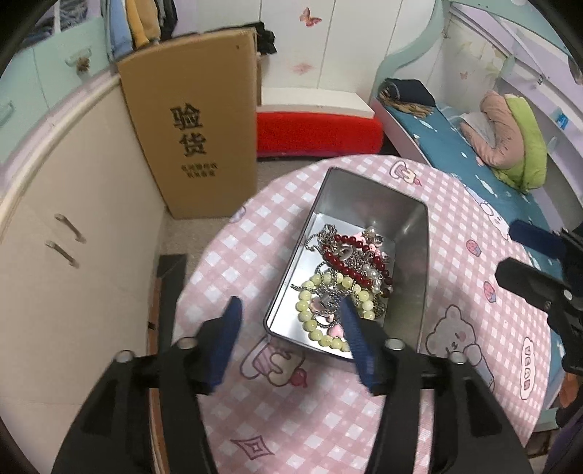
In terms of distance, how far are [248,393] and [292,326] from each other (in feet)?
0.222

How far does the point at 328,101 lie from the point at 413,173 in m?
1.048

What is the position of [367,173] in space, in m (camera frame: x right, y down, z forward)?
(0.102, -0.097, 0.286)

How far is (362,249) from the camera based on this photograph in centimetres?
21.0

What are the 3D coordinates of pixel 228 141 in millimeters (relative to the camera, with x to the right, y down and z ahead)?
(-237, -376, 740)

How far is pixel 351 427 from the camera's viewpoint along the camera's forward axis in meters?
0.135

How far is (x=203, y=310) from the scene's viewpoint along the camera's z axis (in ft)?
0.582

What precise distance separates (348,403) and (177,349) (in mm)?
147

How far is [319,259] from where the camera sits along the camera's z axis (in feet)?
0.700

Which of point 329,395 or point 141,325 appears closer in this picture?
point 329,395

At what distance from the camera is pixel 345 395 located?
15.0cm

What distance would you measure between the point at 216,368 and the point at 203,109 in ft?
2.533

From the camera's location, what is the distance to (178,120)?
2.016 feet

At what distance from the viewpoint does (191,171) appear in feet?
2.699

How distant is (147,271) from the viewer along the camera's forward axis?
0.799 metres

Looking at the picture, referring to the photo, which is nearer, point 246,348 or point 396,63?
point 246,348

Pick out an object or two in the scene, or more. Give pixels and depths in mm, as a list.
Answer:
- open rectangular silver metal tin [412, 233]: 192 mm
